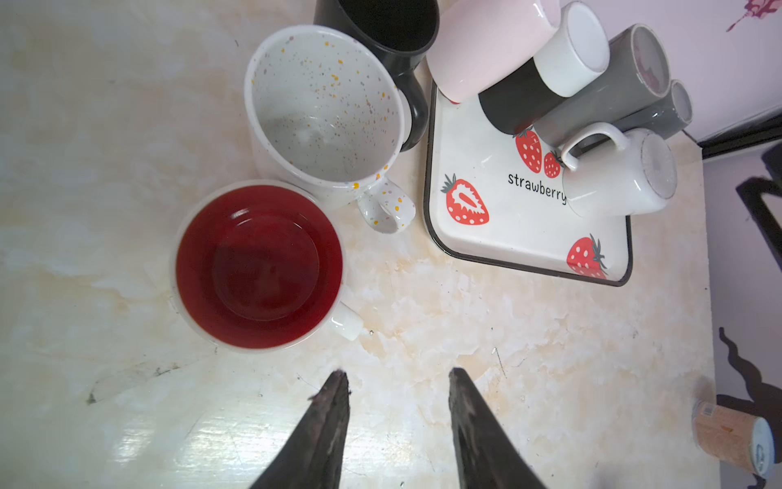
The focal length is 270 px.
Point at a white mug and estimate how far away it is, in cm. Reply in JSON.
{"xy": [620, 179], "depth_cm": 31.2}
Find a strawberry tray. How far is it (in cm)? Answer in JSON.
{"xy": [501, 218], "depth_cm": 32.2}
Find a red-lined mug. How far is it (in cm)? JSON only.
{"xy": [256, 267], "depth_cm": 20.6}
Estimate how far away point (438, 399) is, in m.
0.263
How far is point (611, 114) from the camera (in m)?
0.306
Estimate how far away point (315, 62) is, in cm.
17.5
